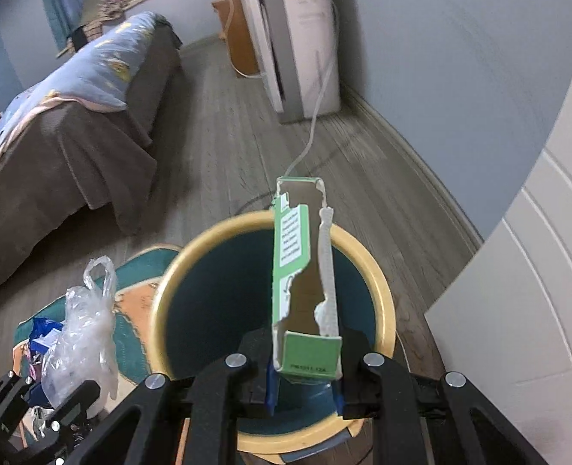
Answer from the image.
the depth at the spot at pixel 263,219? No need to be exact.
12 inches
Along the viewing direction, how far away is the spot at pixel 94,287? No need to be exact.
6 inches
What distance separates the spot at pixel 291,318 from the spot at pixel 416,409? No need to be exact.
2 inches
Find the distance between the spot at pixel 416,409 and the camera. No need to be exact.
2 inches
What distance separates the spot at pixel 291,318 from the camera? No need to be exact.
3 inches
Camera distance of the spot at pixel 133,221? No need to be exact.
29 inches
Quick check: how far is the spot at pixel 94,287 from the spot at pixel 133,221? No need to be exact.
26 inches
